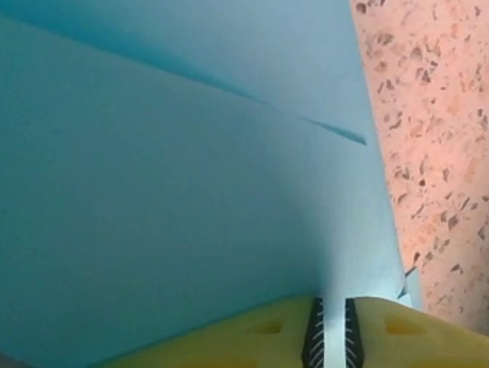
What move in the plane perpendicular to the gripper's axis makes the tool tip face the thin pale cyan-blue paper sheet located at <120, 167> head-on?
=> Left by 25 millimeters, then up by 38 millimeters.
